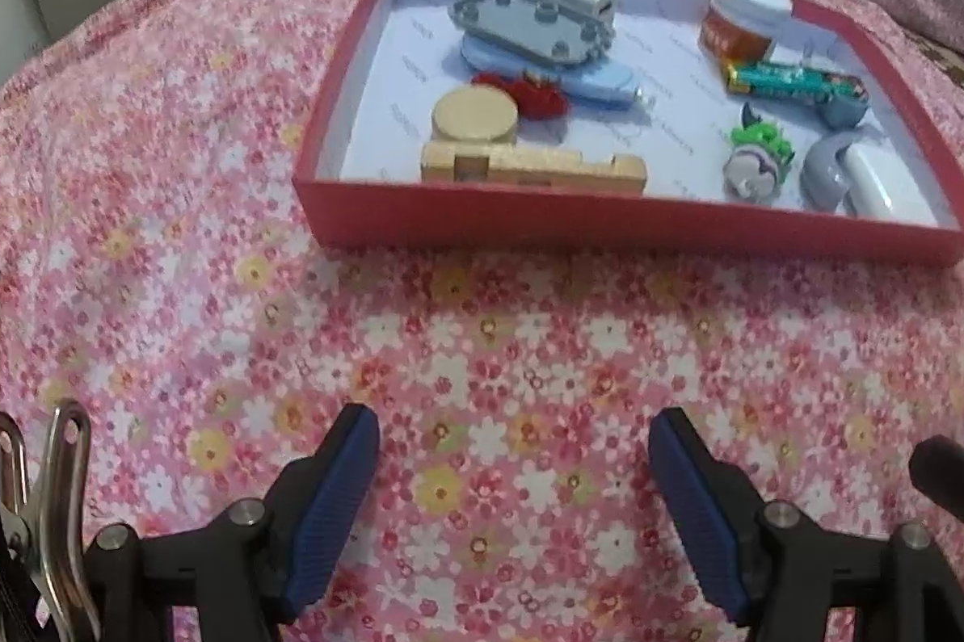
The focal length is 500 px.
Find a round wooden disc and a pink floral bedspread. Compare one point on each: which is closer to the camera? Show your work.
Round wooden disc: pixel (470, 114), depth ≈ 16.7 cm
Pink floral bedspread: pixel (515, 617), depth ≈ 10.4 cm
Compare the depths: 10.4 < 16.7
Closer to the camera: pink floral bedspread
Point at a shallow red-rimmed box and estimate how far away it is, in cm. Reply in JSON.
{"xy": [344, 212], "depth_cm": 13.4}
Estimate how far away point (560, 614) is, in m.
0.10
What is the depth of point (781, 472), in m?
0.12
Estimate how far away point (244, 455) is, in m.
0.12
